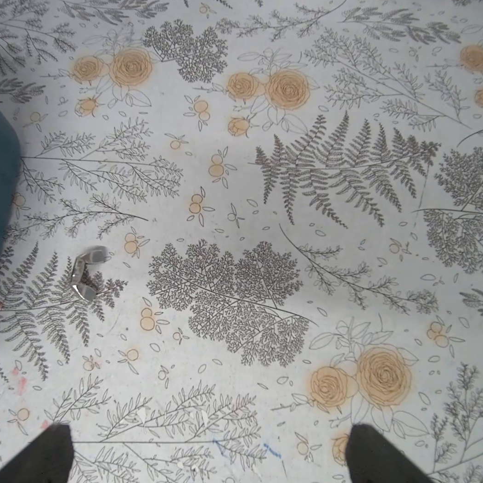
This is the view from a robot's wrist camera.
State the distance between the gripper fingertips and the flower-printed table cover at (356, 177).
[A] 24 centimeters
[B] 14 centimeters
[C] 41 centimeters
[A] 24 centimeters
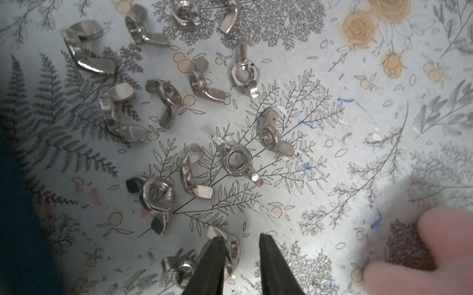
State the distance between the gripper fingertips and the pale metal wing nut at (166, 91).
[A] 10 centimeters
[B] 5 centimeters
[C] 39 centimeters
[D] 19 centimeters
[A] 10 centimeters
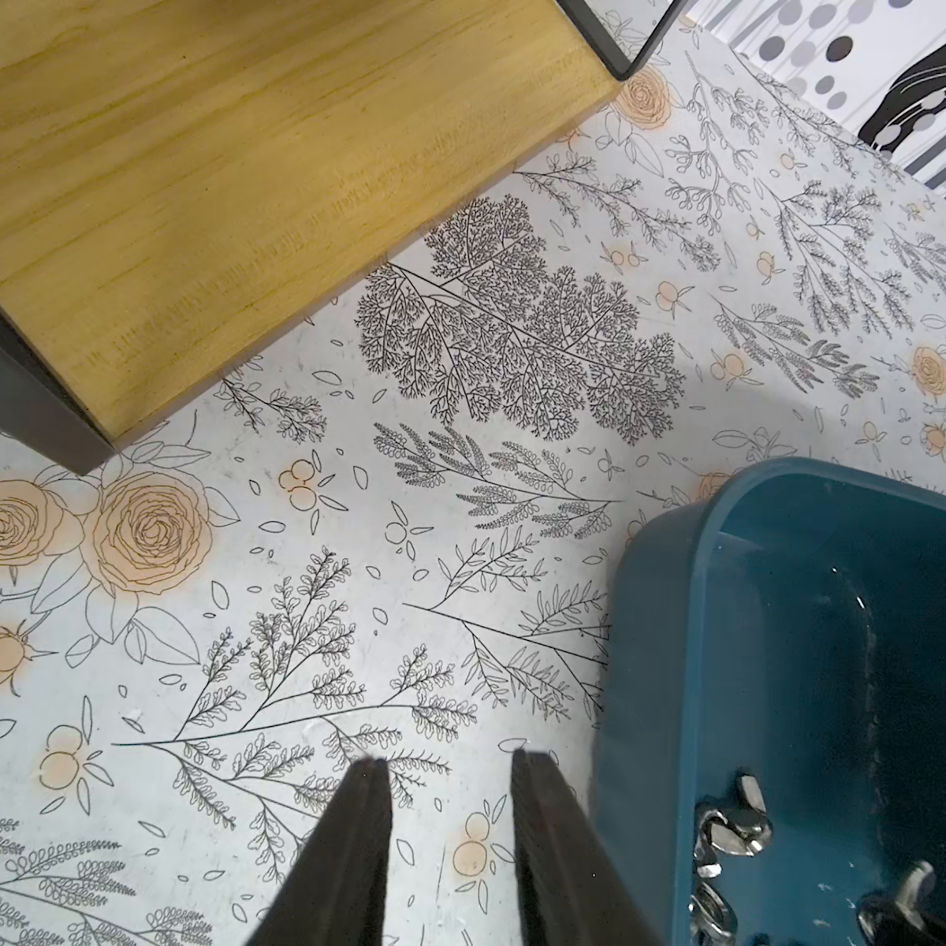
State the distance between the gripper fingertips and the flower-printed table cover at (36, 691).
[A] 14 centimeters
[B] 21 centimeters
[A] 14 centimeters
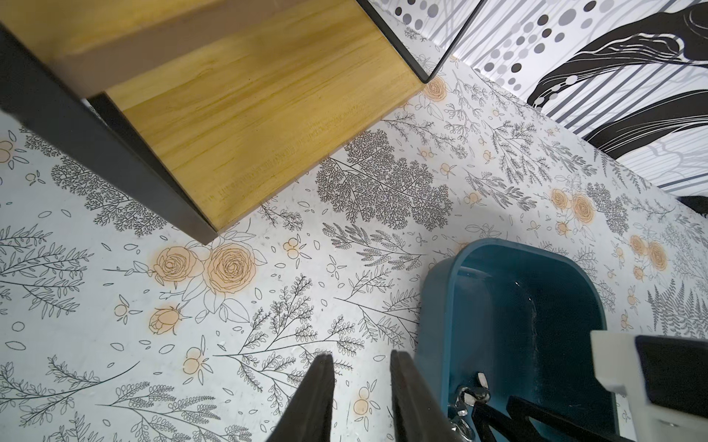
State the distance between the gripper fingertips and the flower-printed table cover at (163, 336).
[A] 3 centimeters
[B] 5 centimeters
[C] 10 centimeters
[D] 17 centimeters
[D] 17 centimeters
